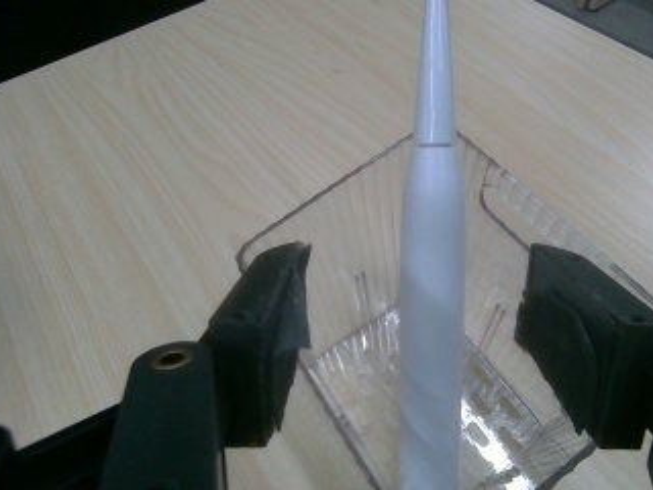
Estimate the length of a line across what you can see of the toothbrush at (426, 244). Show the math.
Physical size ≈ 2.2 cm
Opposite edges: (400, 244), (464, 244)
Size in pixels = 464 - 400 = 64 px
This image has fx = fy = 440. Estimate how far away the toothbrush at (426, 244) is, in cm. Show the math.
Depth = focal length · physical size / size in pixels = 440 · 2.2 / 64 = 15.1 cm
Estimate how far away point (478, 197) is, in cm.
16.5
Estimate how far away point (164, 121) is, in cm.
34.8
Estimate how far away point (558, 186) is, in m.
0.294
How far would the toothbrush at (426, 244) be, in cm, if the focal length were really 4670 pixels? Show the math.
Depth = focal length · physical size / size in pixels = 4670 · 2.2 / 64 = 160.5 cm
